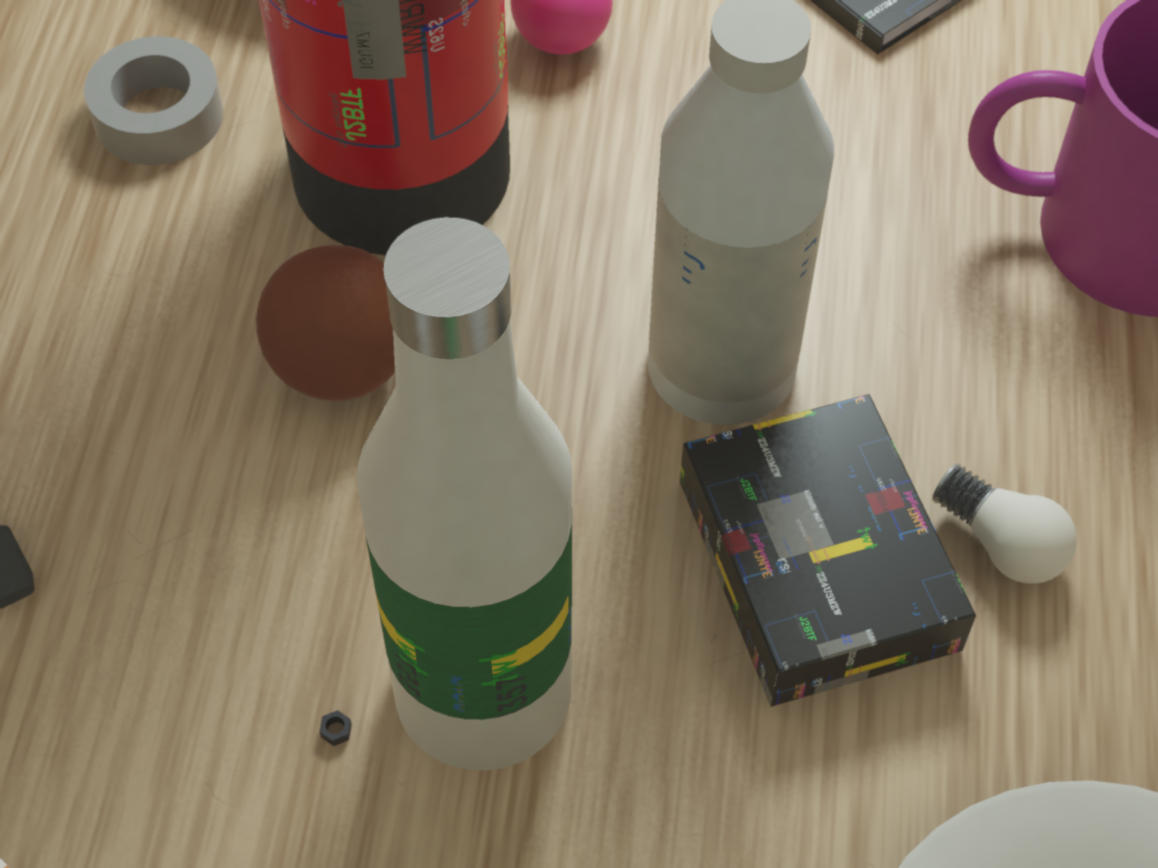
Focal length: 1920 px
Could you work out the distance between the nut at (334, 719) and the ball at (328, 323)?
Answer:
5.4 inches
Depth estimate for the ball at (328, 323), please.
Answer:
26.4 inches
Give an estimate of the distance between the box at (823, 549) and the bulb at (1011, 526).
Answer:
2.6 inches
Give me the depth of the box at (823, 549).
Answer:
25.5 inches
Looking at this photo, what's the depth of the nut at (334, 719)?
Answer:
25.2 inches
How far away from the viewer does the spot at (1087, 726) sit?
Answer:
25.3 inches
